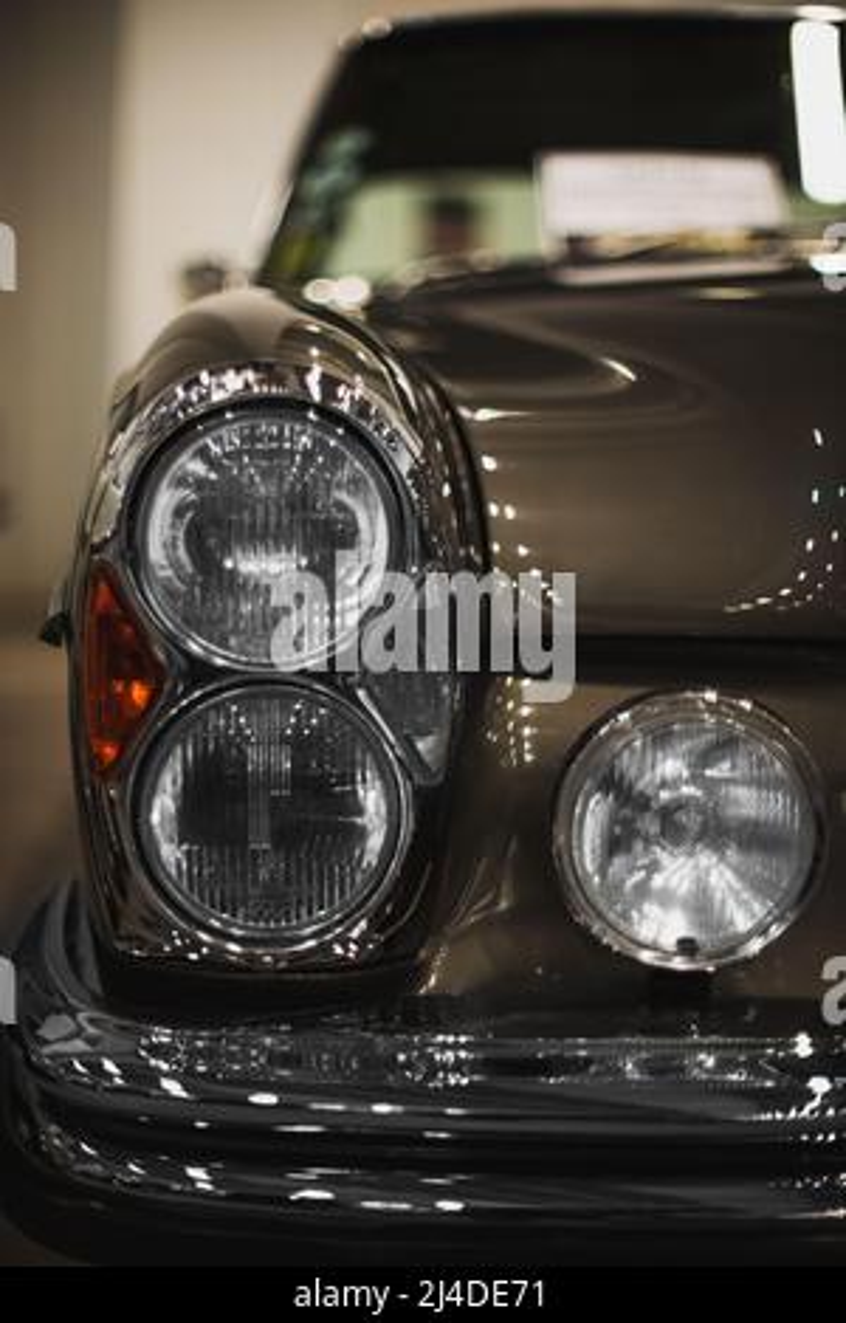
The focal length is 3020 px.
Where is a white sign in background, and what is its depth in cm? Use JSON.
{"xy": [658, 193], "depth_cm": 306.3}
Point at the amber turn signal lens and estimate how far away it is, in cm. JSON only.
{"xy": [117, 675], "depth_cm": 189.7}
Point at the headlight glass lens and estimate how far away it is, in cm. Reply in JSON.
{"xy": [689, 833], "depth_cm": 188.1}
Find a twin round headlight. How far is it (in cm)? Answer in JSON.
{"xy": [269, 751], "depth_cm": 188.4}
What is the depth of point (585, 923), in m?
1.87
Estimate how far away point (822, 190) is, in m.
3.14
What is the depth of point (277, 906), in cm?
187.7
